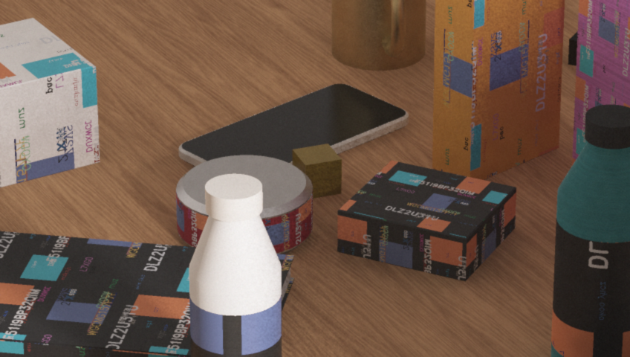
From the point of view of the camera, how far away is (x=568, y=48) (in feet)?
6.60

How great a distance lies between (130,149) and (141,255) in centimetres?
18.1

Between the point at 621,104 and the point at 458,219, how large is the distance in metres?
0.13

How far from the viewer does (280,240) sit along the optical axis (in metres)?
1.72

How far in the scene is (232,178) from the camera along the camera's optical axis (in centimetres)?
147.5

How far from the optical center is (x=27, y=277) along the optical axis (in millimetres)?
1672

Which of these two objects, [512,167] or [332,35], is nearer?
[512,167]

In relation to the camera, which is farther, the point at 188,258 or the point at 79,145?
the point at 79,145

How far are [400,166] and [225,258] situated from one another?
0.33 metres

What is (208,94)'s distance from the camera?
1943 millimetres

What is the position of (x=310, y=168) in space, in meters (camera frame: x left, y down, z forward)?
(0.003, -0.006, 1.790)

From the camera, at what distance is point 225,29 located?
2043mm

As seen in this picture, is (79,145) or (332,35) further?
(332,35)

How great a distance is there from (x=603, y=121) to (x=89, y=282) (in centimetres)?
33.3

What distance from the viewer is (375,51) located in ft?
6.47

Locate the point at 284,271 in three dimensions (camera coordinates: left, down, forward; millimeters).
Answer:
(18, 55, 1678)

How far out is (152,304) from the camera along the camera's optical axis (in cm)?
164.2
